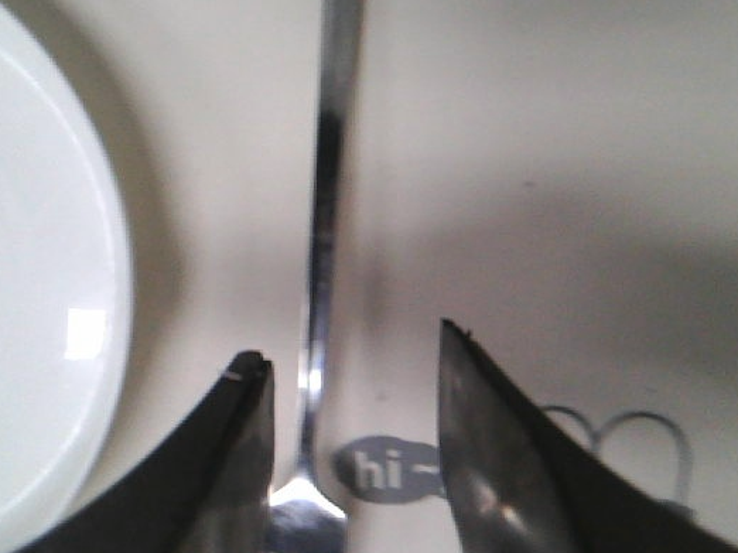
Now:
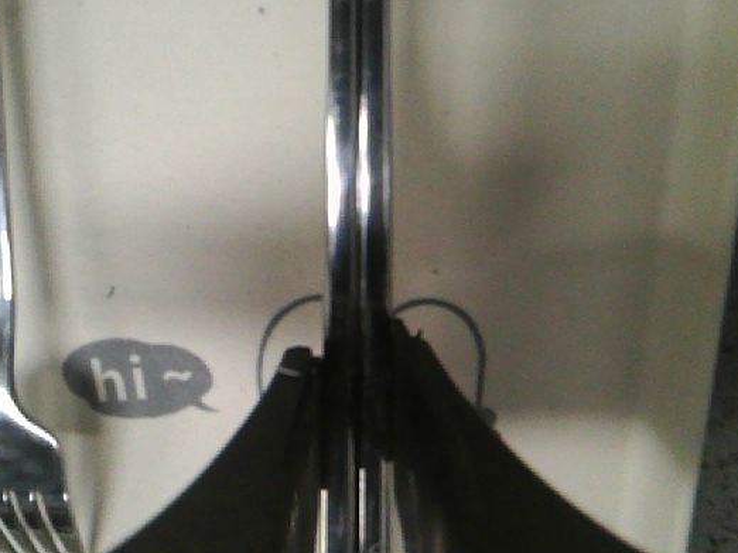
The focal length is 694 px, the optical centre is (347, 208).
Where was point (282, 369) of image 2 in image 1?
on the gripper
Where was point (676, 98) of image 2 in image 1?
out of view
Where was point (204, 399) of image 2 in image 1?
hidden
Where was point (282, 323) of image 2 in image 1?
hidden
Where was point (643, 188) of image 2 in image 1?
out of view
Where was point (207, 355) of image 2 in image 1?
hidden
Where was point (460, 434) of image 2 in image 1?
on the gripper
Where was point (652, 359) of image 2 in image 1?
out of view
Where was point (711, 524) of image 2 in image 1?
out of view
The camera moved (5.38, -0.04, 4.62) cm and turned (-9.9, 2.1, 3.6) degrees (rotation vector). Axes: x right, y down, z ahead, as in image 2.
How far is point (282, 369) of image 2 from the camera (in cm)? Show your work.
Match in image 1: it moves with the camera, so can't triangulate
Depth by eye ≈ 10.4 cm
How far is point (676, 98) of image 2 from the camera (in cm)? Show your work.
Match in image 1: out of view, so can't triangulate
Depth by eye ≈ 13.0 cm
